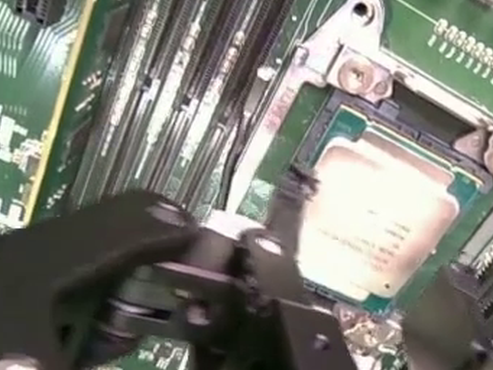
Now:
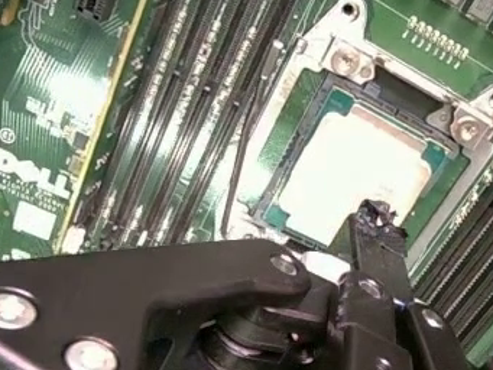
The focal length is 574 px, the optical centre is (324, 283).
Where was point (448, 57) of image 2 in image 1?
[485, 69]
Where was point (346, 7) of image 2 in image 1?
[358, 8]
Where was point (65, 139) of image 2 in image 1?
[16, 164]
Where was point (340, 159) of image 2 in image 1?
[348, 193]
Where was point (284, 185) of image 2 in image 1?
hidden
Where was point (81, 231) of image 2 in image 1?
hidden
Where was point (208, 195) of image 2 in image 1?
hidden
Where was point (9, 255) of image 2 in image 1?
out of view
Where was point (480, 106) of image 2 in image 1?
out of view
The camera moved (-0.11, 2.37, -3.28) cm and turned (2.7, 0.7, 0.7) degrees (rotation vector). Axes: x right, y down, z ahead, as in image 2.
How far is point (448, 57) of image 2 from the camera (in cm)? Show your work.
Same point in image 1: (485, 69)
Lens distortion: small
With the camera's turn undone = (485, 69) rotated by (-2.7, -0.7, -0.7) degrees = (473, 98)
Disparity in y = 98 − 57 = 41 px
Pixels from centre = 98 − 283 = -185 px
Depth = (focal length × move down − pixels from centre × move ahead) ÷ disparity = (574 × 2.37 − (-185) × (-3.28)) ÷ 41 = (1360.38 − 606.8) ÷ 41 = 753.58 ÷ 41 = 18.4 cm
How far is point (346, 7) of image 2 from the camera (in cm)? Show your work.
Same point in image 1: (358, 8)
Lens distortion: small
With the camera's turn undone = (358, 8) rotated by (-2.7, -0.7, -0.7) degrees = (347, 40)
Disparity in y = 40 − 7 = 33 px
Pixels from centre = 40 − 283 = -243 px
Depth = (focal length × move down − pixels from centre × move ahead) ÷ disparity = (574 × 2.37 − (-243) × (-3.28)) ÷ 33 = (1360.38 − 797.04) ÷ 33 = 563.34 ÷ 33 = 17.1 cm
